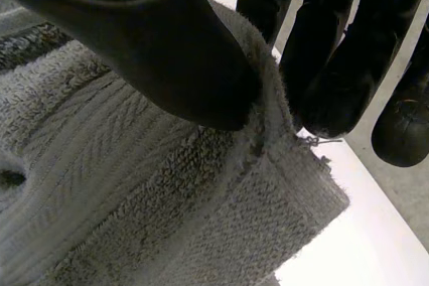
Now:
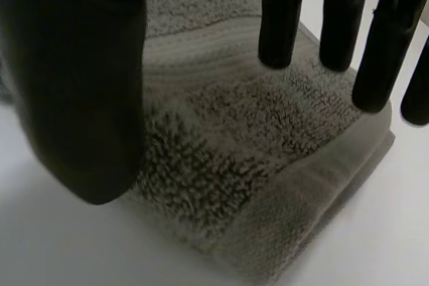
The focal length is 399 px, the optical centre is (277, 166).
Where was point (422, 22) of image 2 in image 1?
[351, 151]
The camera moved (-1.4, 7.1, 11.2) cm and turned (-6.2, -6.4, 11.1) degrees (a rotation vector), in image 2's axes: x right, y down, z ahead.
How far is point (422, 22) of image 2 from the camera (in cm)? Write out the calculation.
In image 1: (351, 151)
Lens distortion: small
Without the rotation = (351, 151) rotated by (6.2, 6.4, -11.1) degrees = (390, 88)
Parallax in y = 88 − 22 = 66 px
Pixels from centre = 88 − 166 = -78 px
Depth = (focal length × move down − pixels from centre × move ahead) / parallax = (399 × 7.1 − (-78) × 11.2) / 66 = (2832.9 − (-873.6)) / 66 = 3706.5 / 66 = 56.2 cm
